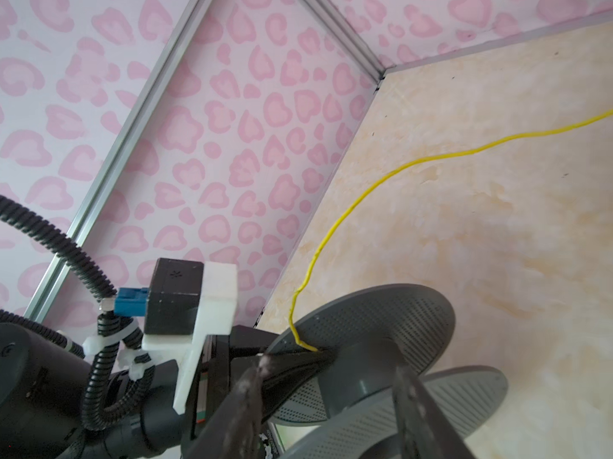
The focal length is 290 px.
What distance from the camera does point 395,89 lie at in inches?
24.02

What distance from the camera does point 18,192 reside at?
0.533 meters

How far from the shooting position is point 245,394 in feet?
0.269

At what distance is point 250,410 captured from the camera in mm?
84

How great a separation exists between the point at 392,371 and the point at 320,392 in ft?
0.205

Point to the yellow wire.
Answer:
[405, 168]

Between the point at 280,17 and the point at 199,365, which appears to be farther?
the point at 280,17

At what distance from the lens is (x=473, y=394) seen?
0.589 ft

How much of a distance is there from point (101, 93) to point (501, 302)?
701mm

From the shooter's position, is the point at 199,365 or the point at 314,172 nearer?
the point at 199,365

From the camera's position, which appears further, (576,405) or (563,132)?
(563,132)

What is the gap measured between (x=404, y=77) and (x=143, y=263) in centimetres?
68.3

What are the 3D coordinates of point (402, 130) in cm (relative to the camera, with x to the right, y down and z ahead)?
(18.9, -18.2, 54.2)

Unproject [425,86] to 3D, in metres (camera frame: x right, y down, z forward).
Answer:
(0.235, -0.263, 0.536)

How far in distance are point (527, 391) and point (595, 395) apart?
0.161 feet

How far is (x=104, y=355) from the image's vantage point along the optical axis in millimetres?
164

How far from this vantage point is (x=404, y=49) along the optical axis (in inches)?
24.08

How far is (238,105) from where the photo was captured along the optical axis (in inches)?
24.98
